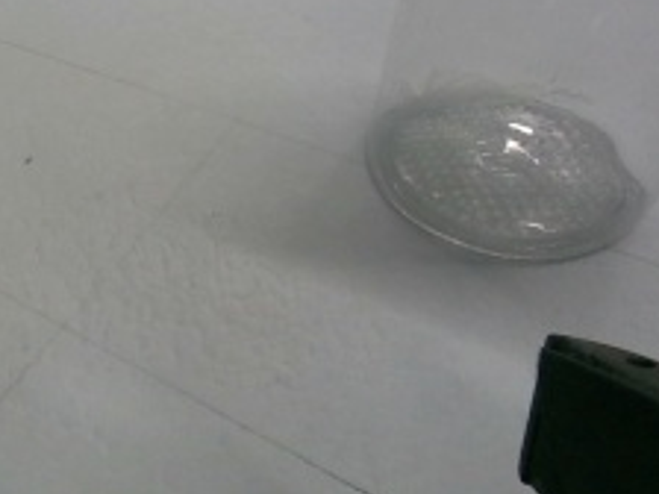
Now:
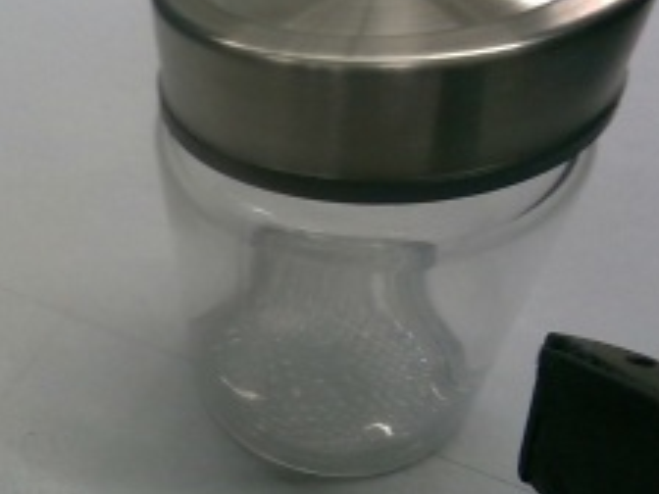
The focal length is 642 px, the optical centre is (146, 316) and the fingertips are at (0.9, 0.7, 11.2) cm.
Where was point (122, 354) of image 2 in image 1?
[294, 154]
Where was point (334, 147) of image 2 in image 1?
out of view
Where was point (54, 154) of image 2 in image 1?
out of view
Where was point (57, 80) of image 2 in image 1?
out of view
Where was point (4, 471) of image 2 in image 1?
[190, 244]
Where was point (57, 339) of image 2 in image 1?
[229, 140]
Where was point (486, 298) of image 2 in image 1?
out of view
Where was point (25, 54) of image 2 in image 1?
out of view
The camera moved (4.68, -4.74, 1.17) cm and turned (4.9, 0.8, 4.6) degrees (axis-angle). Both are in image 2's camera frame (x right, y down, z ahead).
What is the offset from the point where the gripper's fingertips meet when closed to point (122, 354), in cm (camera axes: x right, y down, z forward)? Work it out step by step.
Match in image 1: (294, 154)
Lens distortion: small
Corrected for the turn = (294, 154) rotated by (-4.9, -0.8, -4.6) degrees = (271, 201)
Disparity in y = 201 - 354 = -153 px
Pixels from centre = 201 - 316 = -115 px
Depth = (focal length * move down - pixels from centre * move ahead) / disparity = (642 * (-4.74) - (-115) * 1.17) / (-153) = (-3043.08 - (-134.55)) / (-153) = -2908.53 / (-153) = 19.0 cm
Right of the camera = (x - centre x) * depth / focal length = (122 - 146) * 19.0 / 642 = -0.7 cm
Down from the camera = (y - centre y) * depth / focal length = (354 - 316) * 19.0 / 642 = 1.1 cm
Offset = (right, down, depth) - fingertips = (-0.7, 1.1, 19.0) - (0.9, 0.7, 11.2) = (-1.6, 0.4, 7.8) cm
Is that point where the fingertips would close? no
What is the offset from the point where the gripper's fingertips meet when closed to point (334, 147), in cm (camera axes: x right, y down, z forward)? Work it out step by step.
Match in image 1: out of view, so can't triangulate
Estimated depth: about 14.7 cm
Right of the camera = (x - centre x) * depth / focal length = (334 - 146) * 14.7 / 642 = 4.3 cm
Down from the camera = (y - centre y) * depth / focal length = (147 - 316) * 14.7 / 642 = -3.9 cm
Offset = (right, down, depth) - fingertips = (4.3, -3.9, 14.7) - (0.9, 0.7, 11.2) = (3.4, -4.6, 3.5) cm
Is that point where the fingertips would close? no
